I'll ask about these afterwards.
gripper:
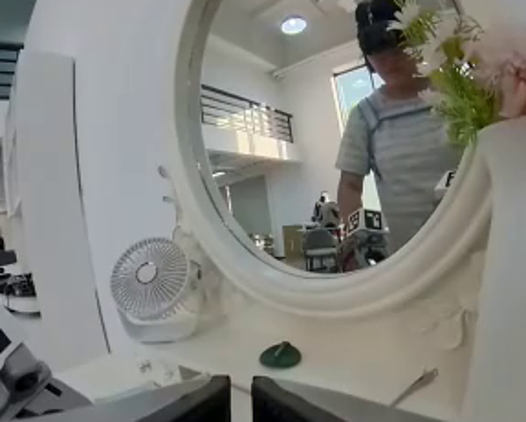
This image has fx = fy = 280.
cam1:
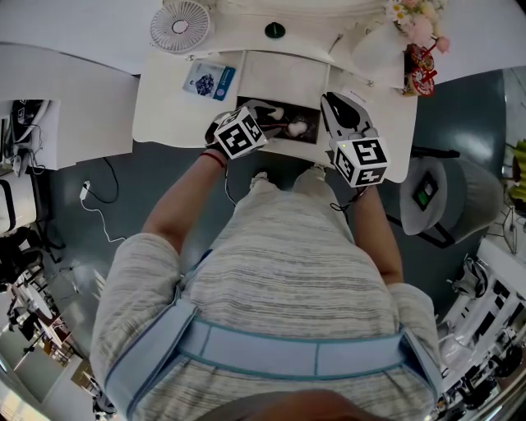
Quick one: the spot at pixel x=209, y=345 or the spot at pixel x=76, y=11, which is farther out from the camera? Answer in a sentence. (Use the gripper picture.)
Comparing the spot at pixel x=209, y=345 and the spot at pixel x=76, y=11, the more distant object is the spot at pixel x=76, y=11.

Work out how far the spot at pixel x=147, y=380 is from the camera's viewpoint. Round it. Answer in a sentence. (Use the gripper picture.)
The image puts the spot at pixel x=147, y=380 at a depth of 44 centimetres.

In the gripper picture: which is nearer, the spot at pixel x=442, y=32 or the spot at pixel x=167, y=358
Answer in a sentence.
Between the spot at pixel x=442, y=32 and the spot at pixel x=167, y=358, the one that comes first in depth is the spot at pixel x=442, y=32.

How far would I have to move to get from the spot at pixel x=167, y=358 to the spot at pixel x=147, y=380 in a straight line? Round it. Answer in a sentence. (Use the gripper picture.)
A straight line from the spot at pixel x=167, y=358 to the spot at pixel x=147, y=380 would be 13 centimetres long.

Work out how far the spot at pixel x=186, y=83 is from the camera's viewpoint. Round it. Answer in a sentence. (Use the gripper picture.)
The estimated depth of the spot at pixel x=186, y=83 from the camera is 52 centimetres.

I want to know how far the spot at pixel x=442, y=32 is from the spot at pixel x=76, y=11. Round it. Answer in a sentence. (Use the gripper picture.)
A straight line from the spot at pixel x=442, y=32 to the spot at pixel x=76, y=11 would be 168 centimetres long.

